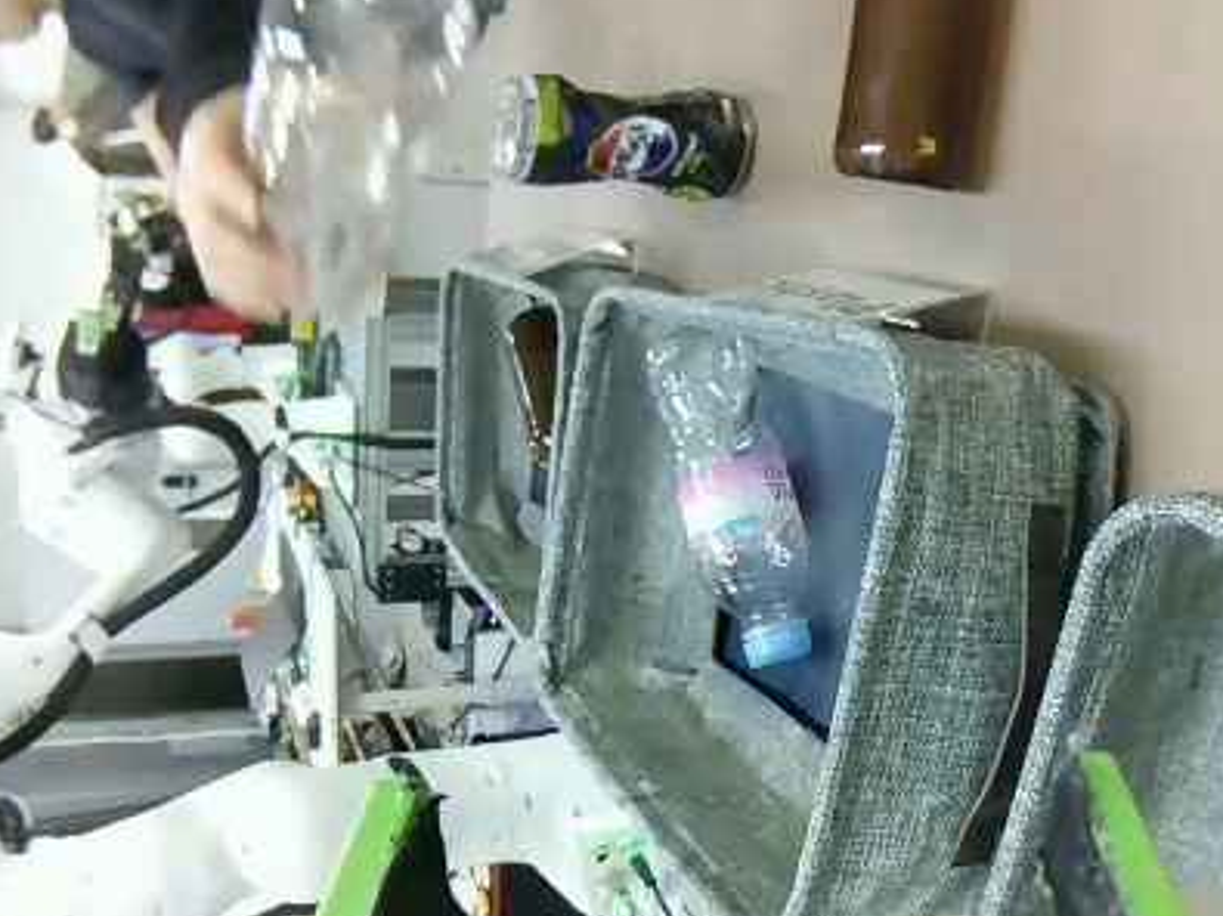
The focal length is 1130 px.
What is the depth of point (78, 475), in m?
0.984
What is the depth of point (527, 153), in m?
0.541
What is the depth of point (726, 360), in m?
0.570
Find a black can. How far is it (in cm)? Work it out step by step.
Position in the image: (626, 137)
Edge pixels: (498, 126), (754, 150)
Size in the image = √((754 − 498)² + (150 − 126)²) = 257 px
Physical size ≈ 13.6 cm
Depth = focal length × physical size / size in the image = 1130 × 13.6 / 257 = 59.8 cm
